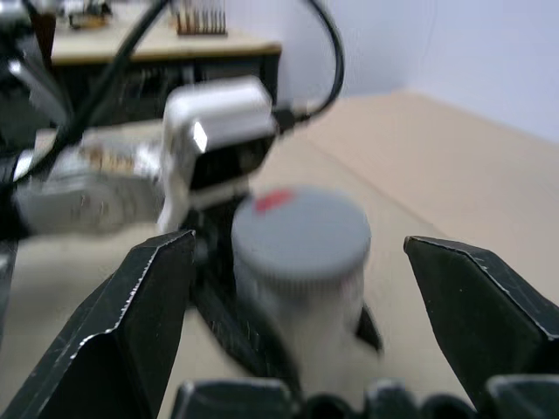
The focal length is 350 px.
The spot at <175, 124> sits 6.0 in from the camera.
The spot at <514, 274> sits 2.7 in from the camera.
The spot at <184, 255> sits 3.6 in from the camera.
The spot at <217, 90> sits 6.4 in from the camera.
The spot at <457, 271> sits 3.1 in from the camera.
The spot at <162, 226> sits 8.0 in from the camera.
